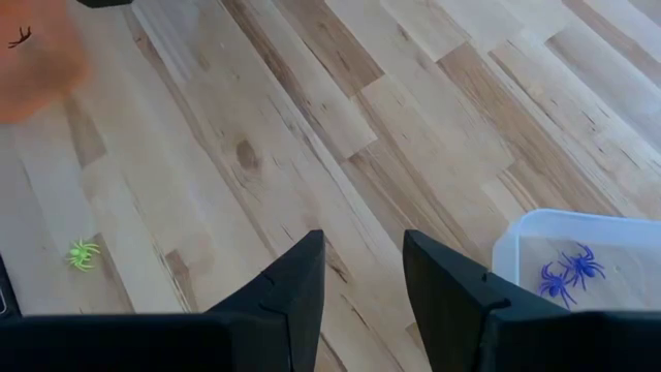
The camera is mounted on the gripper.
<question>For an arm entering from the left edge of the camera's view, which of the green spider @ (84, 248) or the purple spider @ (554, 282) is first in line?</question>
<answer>the green spider</answer>
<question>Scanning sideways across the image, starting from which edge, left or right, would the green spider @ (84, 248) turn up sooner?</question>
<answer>left</answer>
